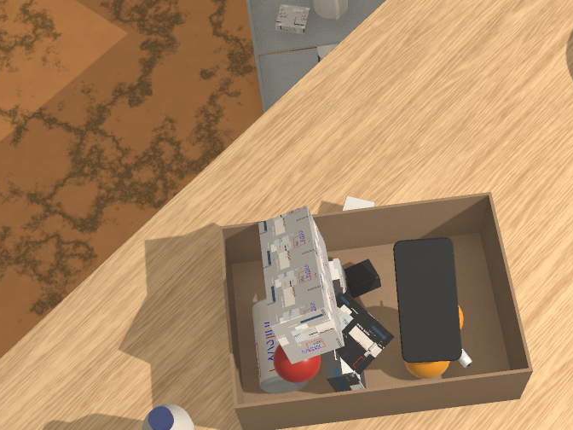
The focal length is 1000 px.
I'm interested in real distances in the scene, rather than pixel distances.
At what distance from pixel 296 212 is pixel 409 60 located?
0.419m

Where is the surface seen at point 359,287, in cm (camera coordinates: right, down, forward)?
(10.3, 10.3, 141.9)

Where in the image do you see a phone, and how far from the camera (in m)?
[427,299], 1.303 m

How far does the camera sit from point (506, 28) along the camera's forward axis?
1655mm

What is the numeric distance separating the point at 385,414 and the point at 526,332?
234 mm

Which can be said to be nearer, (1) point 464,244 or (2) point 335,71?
(1) point 464,244

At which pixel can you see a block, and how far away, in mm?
[362, 278], 1422 mm

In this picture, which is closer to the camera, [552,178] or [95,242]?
[552,178]

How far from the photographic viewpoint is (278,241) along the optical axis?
4.357ft

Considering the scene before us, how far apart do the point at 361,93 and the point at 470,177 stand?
0.751 ft

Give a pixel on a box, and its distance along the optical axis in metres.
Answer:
(299,286), 1.244 metres

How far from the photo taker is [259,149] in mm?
1579

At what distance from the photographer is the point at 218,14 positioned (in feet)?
9.539

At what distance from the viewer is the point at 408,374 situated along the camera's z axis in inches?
54.80

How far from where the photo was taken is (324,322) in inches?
47.75

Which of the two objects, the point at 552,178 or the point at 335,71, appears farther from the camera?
the point at 335,71

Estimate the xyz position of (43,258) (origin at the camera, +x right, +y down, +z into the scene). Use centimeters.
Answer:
(-62.7, 11.1, 258.0)

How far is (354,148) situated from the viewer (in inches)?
61.78

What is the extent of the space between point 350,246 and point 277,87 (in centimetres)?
135.2

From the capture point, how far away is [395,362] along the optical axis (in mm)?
1401
